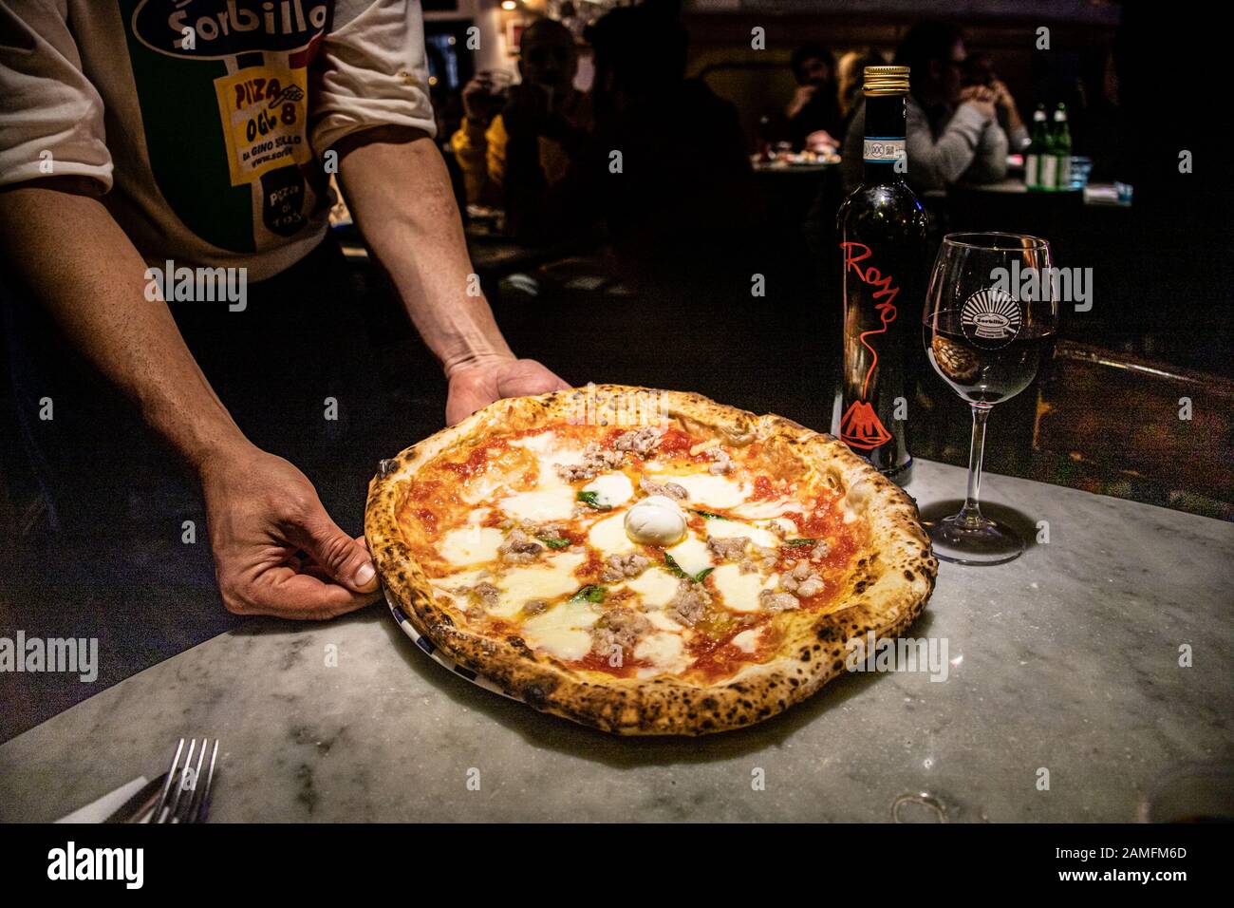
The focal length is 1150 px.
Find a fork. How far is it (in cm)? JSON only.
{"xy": [186, 784], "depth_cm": 58.3}
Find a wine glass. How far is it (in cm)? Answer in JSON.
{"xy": [986, 357], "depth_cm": 71.2}
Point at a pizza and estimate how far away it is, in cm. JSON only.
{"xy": [645, 554], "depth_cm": 76.5}
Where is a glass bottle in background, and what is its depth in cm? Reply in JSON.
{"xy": [880, 282], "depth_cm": 81.9}
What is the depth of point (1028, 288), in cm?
69.9
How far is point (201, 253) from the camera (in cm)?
103.8
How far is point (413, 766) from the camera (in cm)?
60.7
